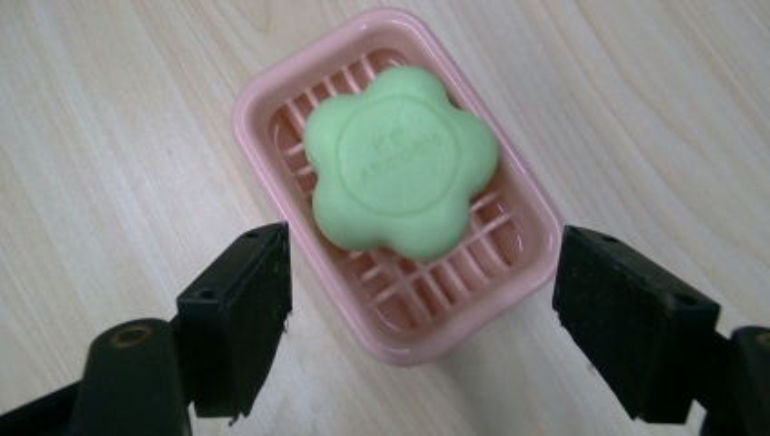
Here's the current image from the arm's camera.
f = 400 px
1. Guess how far the pink slatted soap dish is from the lens. Give it in cm. Leave out the unit.
14.7
2. For this image, determine the depth of the green flower-shaped soap. Give it in cm. Leave out the unit.
12.3
3. Check whether the green flower-shaped soap measures more than 10 centimeters from side to side. (Y/N)
N
